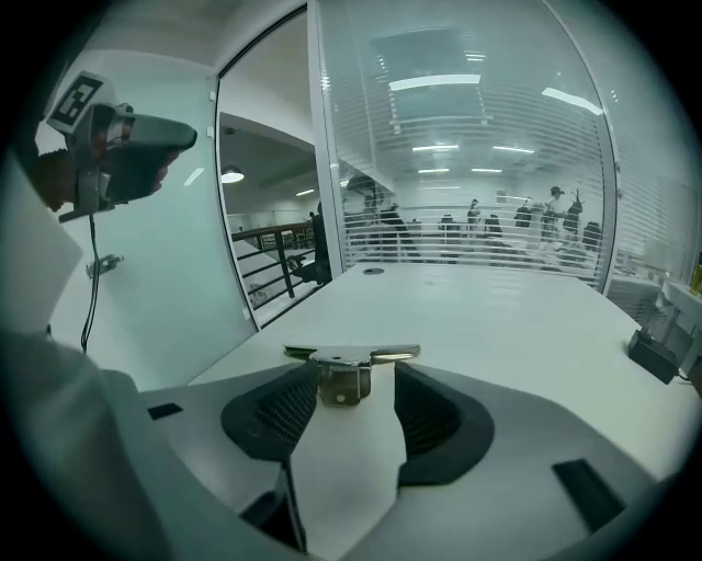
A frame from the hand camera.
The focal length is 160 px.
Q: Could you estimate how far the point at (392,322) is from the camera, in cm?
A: 25.6cm.
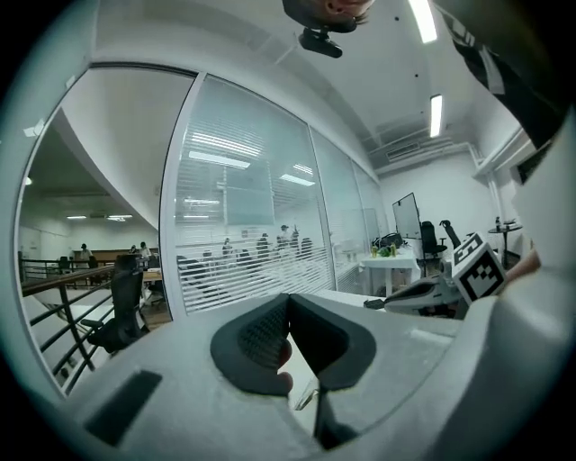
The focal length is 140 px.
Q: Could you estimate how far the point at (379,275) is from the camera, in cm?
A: 213.9cm.
